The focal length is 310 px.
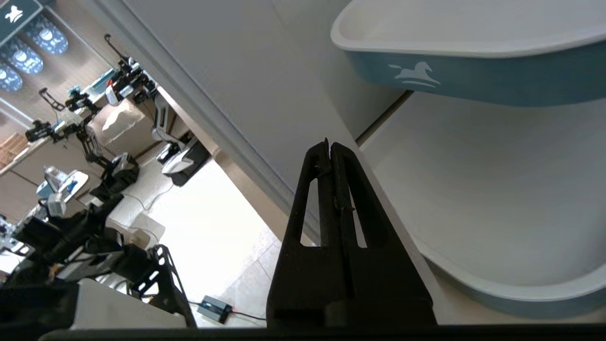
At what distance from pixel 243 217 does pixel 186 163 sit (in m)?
1.353

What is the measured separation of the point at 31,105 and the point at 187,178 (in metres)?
2.203

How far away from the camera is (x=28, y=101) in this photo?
365.0 cm

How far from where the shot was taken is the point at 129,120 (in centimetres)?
388.2

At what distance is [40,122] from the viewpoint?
3.711 m

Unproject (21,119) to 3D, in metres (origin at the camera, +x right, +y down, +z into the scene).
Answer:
(-3.332, -0.612, 3.653)

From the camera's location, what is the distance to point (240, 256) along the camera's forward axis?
2.040m

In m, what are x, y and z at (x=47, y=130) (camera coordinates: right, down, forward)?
(-3.045, -0.487, 3.672)

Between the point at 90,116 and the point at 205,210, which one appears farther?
the point at 90,116

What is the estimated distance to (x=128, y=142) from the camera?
4026 millimetres

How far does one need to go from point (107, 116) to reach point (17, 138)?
3.279ft

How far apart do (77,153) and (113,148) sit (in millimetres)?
400

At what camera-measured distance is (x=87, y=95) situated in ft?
12.374

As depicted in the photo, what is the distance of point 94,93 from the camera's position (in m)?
3.811

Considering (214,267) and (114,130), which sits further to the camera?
(114,130)

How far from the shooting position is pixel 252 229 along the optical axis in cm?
213.8

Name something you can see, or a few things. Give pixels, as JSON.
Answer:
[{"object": "pale panel", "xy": [237, 70]}]
